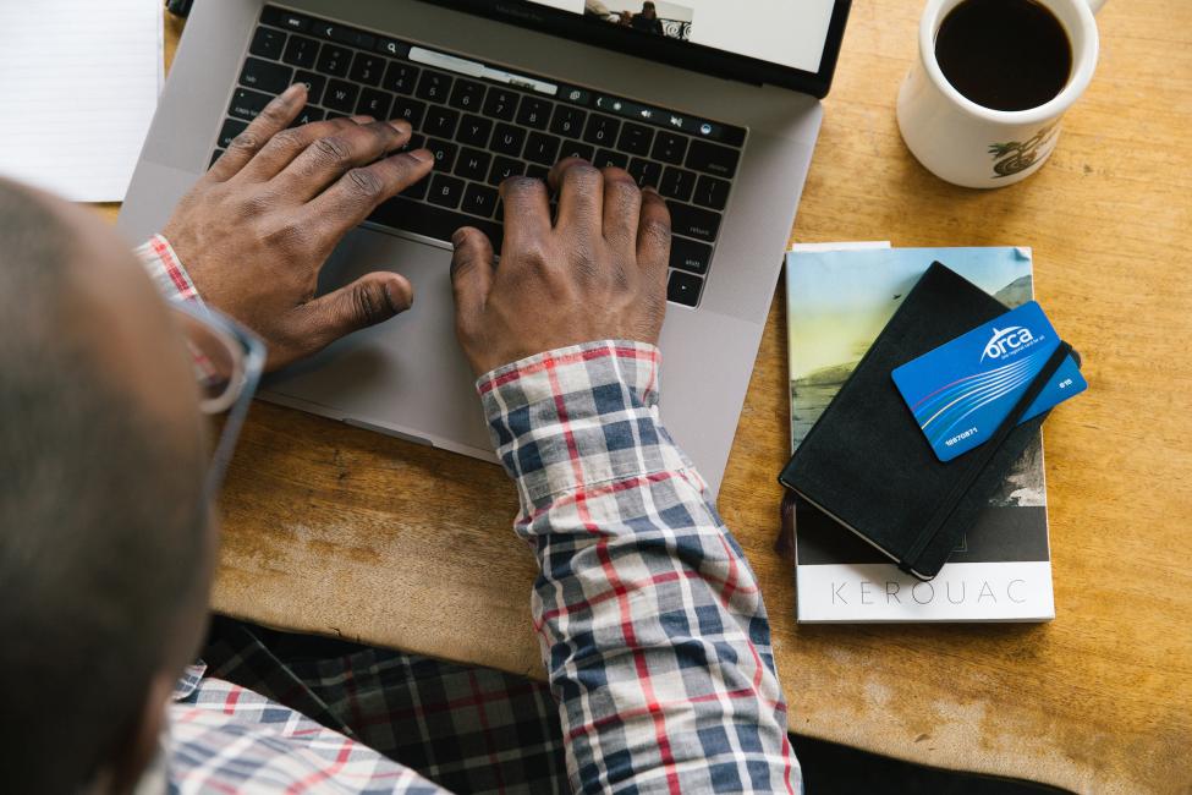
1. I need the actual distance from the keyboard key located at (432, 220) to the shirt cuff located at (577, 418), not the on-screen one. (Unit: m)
0.142 m
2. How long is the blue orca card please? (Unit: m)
0.086 m
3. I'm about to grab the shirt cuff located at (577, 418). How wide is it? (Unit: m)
0.085 m
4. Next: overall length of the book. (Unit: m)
0.202 m
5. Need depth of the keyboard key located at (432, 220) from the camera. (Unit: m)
0.744 m
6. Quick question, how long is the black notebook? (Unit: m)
0.152 m
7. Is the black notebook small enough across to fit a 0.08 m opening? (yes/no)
No
